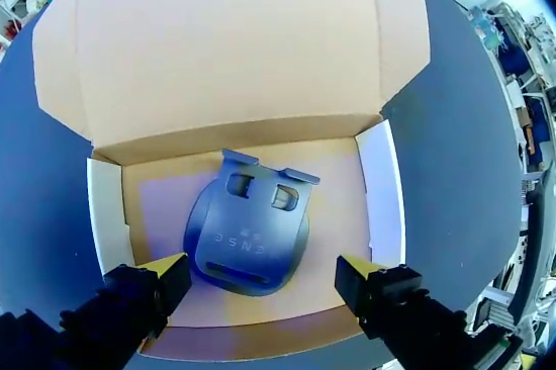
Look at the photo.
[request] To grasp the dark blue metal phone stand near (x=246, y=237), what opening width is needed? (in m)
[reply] 0.082 m
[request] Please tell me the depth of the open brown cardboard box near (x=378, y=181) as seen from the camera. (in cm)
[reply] 13.1 cm
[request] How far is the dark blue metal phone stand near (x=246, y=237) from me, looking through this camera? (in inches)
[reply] 4.8 in
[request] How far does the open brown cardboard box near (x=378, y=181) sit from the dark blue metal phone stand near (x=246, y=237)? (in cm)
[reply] 9.5 cm
